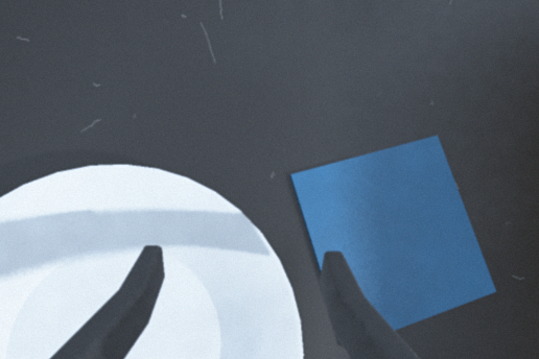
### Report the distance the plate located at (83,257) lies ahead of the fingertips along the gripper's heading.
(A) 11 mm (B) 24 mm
(B)

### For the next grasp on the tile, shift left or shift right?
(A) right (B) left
(A)

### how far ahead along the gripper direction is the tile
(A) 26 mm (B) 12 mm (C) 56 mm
(C)

